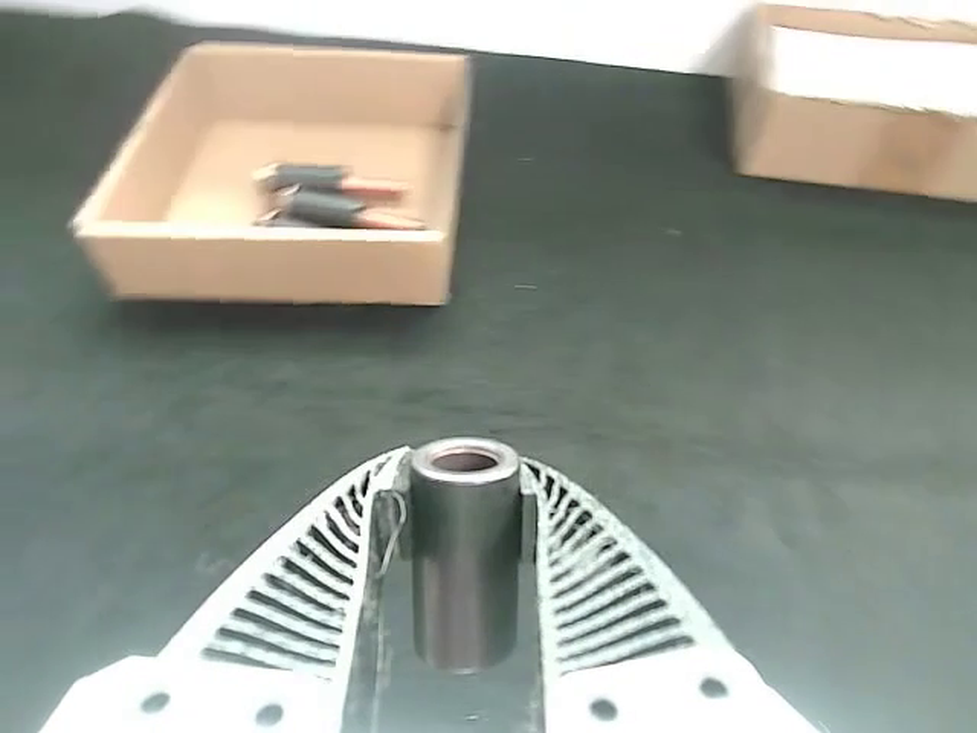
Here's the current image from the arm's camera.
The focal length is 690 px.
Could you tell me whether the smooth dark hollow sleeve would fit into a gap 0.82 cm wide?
No
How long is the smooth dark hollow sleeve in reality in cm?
4.2 cm
